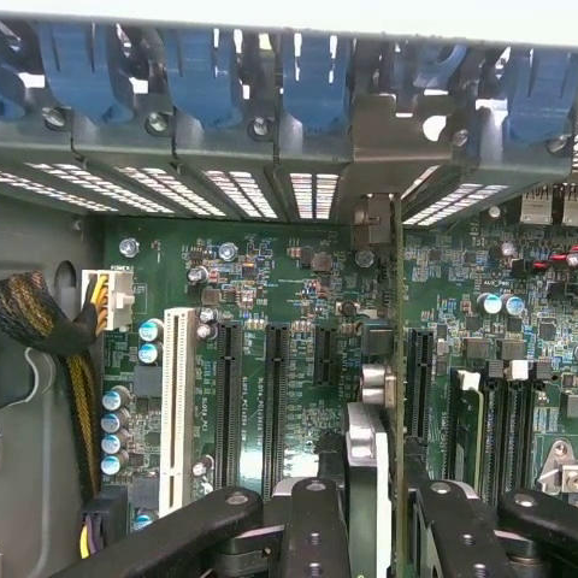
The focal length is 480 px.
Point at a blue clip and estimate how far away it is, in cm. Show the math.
Position in the image: (318, 72)
Edges: (283, 84), (346, 84)
Size in the image = 346 - 283 = 63 px
True size ≈ 1.1 cm
Depth = focal length · true size / size in the image = 480 · 1.1 / 63 = 8.4 cm
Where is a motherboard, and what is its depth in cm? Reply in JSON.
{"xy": [556, 313], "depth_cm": 21.3}
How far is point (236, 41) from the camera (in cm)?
8.6
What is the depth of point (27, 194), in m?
0.15
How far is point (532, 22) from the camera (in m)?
0.06
